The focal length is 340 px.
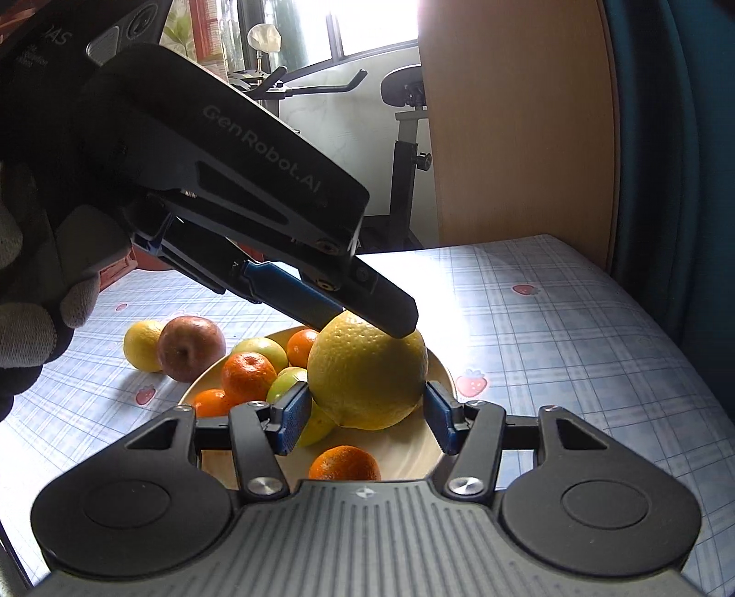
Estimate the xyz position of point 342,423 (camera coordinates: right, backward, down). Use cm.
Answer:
(-0.9, -14.1, 5.1)

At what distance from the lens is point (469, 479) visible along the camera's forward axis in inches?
2.46

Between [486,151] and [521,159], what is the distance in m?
0.061

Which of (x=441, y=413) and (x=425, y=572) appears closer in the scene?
(x=425, y=572)

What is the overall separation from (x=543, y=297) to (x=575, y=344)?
0.090m

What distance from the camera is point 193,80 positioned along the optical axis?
6.1 centimetres

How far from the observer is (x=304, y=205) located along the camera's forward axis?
3.37 inches

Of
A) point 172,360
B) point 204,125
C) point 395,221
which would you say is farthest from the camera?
point 395,221

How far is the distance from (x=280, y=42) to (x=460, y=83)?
4.889ft

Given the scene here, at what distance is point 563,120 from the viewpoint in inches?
16.09

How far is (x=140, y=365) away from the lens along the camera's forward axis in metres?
0.306

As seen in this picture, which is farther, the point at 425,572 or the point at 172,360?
the point at 172,360

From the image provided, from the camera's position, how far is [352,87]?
1.142 m

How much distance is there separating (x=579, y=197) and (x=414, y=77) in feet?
1.679

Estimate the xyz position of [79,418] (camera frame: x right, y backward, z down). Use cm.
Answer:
(-31.5, -26.7, 12.6)

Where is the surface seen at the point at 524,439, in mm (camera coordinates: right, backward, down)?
(48, -89, 40)

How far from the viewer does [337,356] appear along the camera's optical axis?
0.134 meters

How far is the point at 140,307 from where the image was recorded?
50.0 centimetres

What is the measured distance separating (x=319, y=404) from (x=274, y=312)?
0.290 m

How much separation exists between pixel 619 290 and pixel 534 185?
0.234 meters

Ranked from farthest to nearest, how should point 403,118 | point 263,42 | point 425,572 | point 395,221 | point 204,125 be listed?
point 263,42 → point 395,221 → point 403,118 → point 204,125 → point 425,572

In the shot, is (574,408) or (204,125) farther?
(574,408)

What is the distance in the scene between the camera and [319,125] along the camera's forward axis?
1413mm
